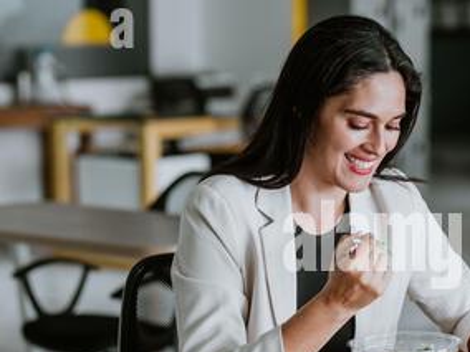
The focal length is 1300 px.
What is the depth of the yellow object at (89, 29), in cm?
859.4
